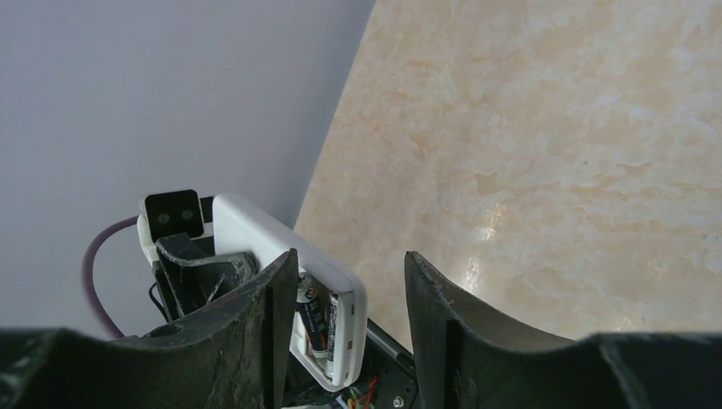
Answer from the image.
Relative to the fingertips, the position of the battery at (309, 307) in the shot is lower.
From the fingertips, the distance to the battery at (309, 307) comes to 1.1 inches.
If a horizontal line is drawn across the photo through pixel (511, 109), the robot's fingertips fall below it.
